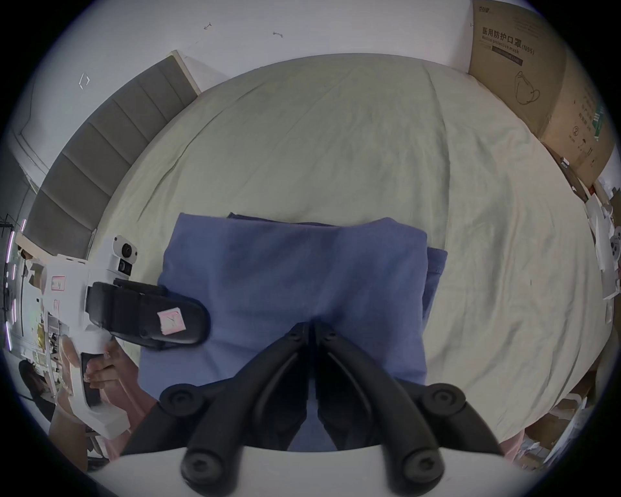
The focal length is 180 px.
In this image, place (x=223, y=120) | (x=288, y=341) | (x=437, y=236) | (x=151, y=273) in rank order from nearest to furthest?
1. (x=288, y=341)
2. (x=437, y=236)
3. (x=151, y=273)
4. (x=223, y=120)

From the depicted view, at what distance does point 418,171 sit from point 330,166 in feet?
0.325

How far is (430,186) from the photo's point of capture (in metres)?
0.156

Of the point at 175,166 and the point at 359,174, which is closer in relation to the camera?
the point at 359,174

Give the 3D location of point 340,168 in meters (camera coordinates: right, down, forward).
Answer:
(0.033, -0.087, 0.186)

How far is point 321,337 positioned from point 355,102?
0.347 meters

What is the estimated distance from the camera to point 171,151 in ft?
1.103

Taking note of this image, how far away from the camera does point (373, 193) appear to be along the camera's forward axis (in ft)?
0.546

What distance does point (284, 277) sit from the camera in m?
0.144

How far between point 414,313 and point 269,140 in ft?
0.901

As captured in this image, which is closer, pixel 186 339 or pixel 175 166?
pixel 186 339

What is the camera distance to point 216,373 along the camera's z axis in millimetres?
120

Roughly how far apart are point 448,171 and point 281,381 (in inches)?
9.47

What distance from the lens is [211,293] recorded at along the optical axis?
146mm

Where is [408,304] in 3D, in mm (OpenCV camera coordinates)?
(69, 39, 115)

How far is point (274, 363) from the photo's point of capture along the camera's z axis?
0.217 feet

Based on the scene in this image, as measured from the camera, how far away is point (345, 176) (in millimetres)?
180

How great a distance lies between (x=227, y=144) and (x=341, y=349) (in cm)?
33.5

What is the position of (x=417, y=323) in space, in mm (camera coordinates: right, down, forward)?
(76, 53, 109)

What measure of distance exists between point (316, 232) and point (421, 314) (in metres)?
0.105

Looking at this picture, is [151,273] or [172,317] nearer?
[172,317]

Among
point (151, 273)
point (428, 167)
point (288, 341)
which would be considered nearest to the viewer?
point (288, 341)

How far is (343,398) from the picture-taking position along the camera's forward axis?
0.064m
